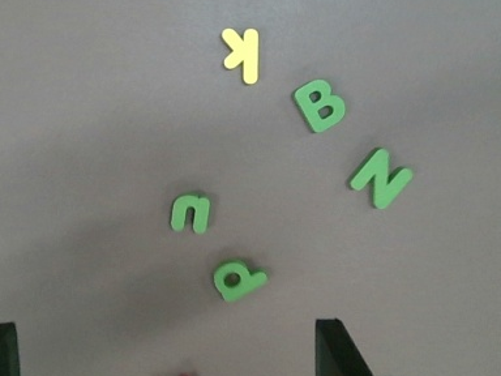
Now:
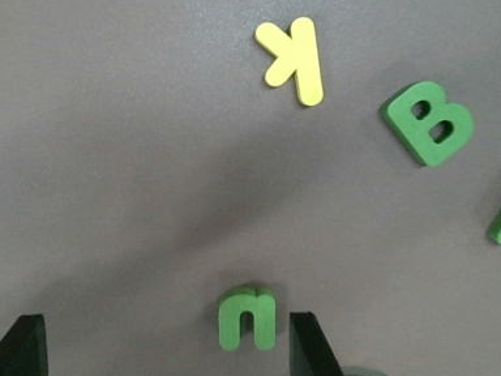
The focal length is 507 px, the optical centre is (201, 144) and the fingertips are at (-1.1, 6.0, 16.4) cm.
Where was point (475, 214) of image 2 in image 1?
[341, 167]
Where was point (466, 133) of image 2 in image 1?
[340, 115]
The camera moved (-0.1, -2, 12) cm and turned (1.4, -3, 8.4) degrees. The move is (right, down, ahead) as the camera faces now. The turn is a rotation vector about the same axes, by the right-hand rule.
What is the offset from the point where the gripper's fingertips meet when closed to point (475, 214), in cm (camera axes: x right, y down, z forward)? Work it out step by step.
Match in image 1: (341, 167)
Lens distortion: small
With the camera's turn undone = (341, 167) rotated by (-1.4, 3, -8.4) degrees = (373, 157)
Shift in x = 373 - 475 = -102 px
Pixels from centre = 373 - 201 = 172 px
Depth = (focal length * move right - pixels from centre * move ahead) / shift = (507 * (-0.1) - 172 * 12) / (-102) = (-50.7 - 2064) / (-102) = -2114.7 / (-102) = 20.7 cm
Right of the camera = (x - centre x) * depth / focal length = (475 - 201) * 20.7 / 507 = 11.2 cm
Down from the camera = (y - centre y) * depth / focal length = (214 - 144) * 20.7 / 507 = 2.9 cm
From the fingertips = (right, down, depth) - fingertips = (11.2, 2.9, 20.7) - (-1.1, 6.0, 16.4) = (12.3, -3.1, 4.3) cm
Between the fingers? no
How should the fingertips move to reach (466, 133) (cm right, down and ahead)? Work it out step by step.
Match in image 1: (340, 115)
Lens distortion: small
With the camera's turn undone = (340, 115) rotated by (-1.4, 3, -8.4) degrees = (364, 105)
Shift in x = 364 - 466 = -102 px
Pixels from centre = 364 - 201 = 163 px
Depth = (focal length * move right - pixels from centre * move ahead) / shift = (507 * (-0.1) - 163 * 12) / (-102) = (-50.7 - 1956) / (-102) = -2006.7 / (-102) = 19.7 cm
Right of the camera = (x - centre x) * depth / focal length = (466 - 201) * 19.7 / 507 = 10.3 cm
Down from the camera = (y - centre y) * depth / focal length = (133 - 144) * 19.7 / 507 = -0.4 cm
From the fingertips = (right, down, depth) - fingertips = (10.3, -0.4, 19.7) - (-1.1, 6.0, 16.4) = (11.4, -6.4, 3.3) cm
Between the fingers? no
